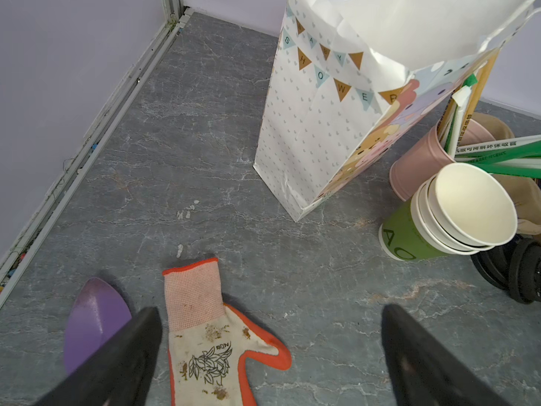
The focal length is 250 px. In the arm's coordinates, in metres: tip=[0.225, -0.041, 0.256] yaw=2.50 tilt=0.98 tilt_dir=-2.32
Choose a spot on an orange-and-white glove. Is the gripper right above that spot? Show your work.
Orange-and-white glove: at (215, 338)
Where the gripper would land: (233, 325)
Offset right in the image ≈ -0.018 m
Offset up in the image ≈ -0.012 m
Image right, in the arm's axes = (cos(yaw), sin(yaw)) = (cos(2.50), sin(2.50)) = (-0.801, 0.598)
Image up, in the arm's axes = (-sin(yaw), cos(yaw)) = (-0.598, -0.801)
Move = offset right · image right + offset up · image up = -0.018 · (-0.801, 0.598) + (-0.012) · (-0.598, -0.801) = (0.022, -0.001) m
Goal = tip + move = (0.225, -0.041) + (0.022, -0.001) = (0.247, -0.042) m
Distance to move = √(0.022² + (-0.001)²) = 0.022 m
Lined up (within 0.02 m)? 0.022 ≥ 0.02, so no
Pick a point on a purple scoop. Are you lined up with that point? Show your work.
Purple scoop: at (99, 315)
Where the gripper would land: (233, 325)
Offset right in the image ≈ -0.153 m
Offset up in the image ≈ 0.009 m
Image right, in the arm's axes = (cos(yaw), sin(yaw)) = (cos(2.50), sin(2.50)) = (-0.801, 0.598)
Image up, in the arm's axes = (-sin(yaw), cos(yaw)) = (-0.598, -0.801)
Move = offset right · image right + offset up · image up = -0.153 · (-0.801, 0.598) + 0.009 · (-0.598, -0.801) = (0.117, -0.099) m
Goal = tip + move = (0.225, -0.041) + (0.117, -0.099) = (0.342, -0.140) m
Distance to move = √(0.117² + (-0.099)²) = 0.153 m
Lined up (within 0.02 m)? 0.153 ≥ 0.02, so no
